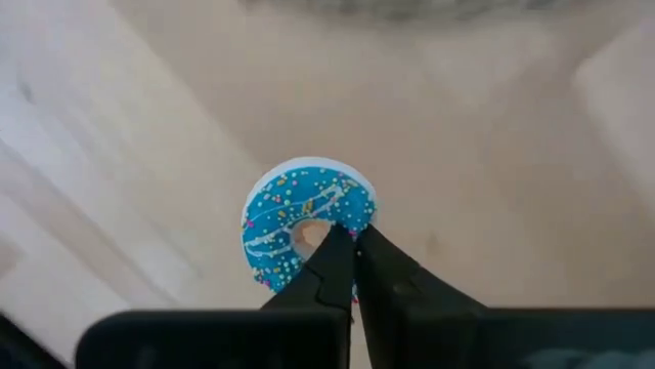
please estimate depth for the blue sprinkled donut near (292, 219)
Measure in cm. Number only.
10.1
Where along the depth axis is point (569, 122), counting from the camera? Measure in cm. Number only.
14.7
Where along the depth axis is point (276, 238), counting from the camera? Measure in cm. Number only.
10.3
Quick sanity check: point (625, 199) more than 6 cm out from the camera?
yes
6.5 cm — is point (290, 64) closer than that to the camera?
no
